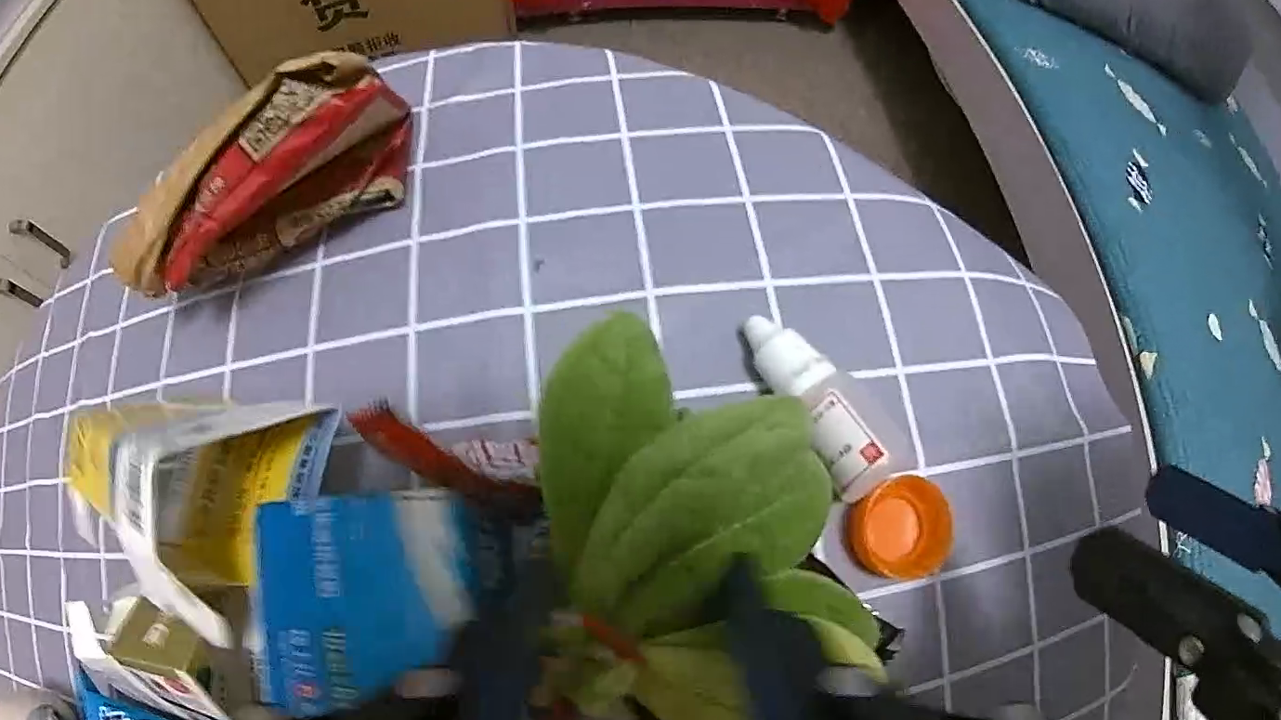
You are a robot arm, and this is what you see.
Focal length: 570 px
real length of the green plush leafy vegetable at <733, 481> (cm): 5.9
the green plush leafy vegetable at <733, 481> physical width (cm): 3.0
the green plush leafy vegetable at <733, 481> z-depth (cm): 11.4
